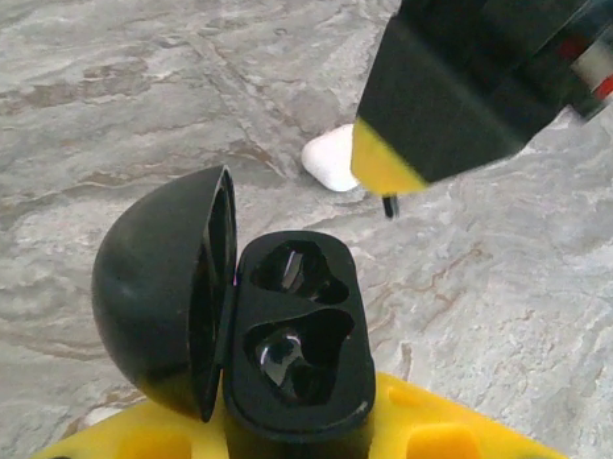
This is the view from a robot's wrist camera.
**Question:** If the robot shifts sideways to the camera's right, does it go away from or toward the case lid?
**Answer:** away from

**Question:** To move the case lid farther from the middle of the picture, which way would it have to go, left or right?
**Answer:** left

